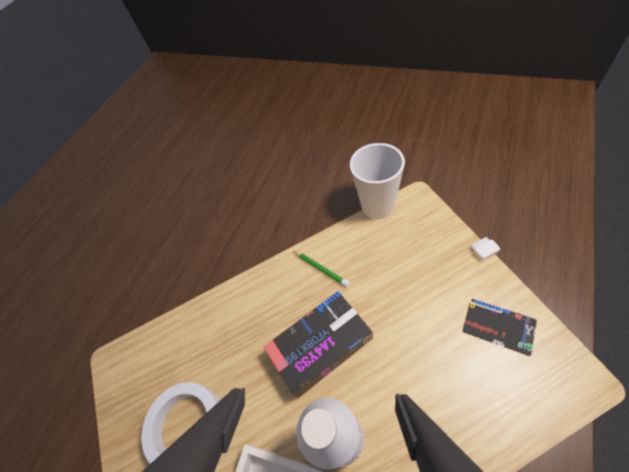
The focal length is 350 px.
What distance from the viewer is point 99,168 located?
0.808 m

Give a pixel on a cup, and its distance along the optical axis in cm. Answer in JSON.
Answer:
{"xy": [377, 169], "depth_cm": 58.5}

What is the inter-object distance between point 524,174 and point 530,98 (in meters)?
0.201

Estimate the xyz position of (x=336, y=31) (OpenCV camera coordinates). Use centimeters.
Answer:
(5.0, -46.5, 80.0)

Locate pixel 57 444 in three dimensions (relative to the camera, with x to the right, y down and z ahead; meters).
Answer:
(-0.363, 0.295, 0.495)

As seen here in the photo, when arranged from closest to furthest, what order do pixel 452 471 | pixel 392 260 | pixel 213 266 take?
pixel 452 471 < pixel 392 260 < pixel 213 266

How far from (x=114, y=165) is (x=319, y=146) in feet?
1.567

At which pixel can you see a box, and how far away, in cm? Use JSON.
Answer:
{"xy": [317, 343], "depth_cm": 47.2}

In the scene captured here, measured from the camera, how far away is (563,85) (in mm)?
699

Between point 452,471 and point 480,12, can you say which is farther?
point 480,12

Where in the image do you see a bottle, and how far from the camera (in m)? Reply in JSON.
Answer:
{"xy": [325, 433], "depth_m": 0.300}

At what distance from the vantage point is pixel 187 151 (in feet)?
2.580

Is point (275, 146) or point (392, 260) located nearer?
point (392, 260)

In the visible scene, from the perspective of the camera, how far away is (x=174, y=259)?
0.634 meters

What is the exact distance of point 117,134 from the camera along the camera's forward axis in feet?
2.847

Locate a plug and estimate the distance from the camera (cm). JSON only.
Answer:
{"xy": [485, 249], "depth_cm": 52.8}

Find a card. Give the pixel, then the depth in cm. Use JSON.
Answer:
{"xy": [500, 326], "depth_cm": 47.7}

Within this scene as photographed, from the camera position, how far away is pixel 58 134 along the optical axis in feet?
7.175

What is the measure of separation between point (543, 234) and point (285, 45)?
72.2cm

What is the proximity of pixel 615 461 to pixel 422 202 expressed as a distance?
3.097 ft

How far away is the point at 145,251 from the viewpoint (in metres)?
0.655

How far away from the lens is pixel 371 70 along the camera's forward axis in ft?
2.725

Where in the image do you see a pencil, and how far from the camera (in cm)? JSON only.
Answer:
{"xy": [323, 268], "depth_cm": 56.1}
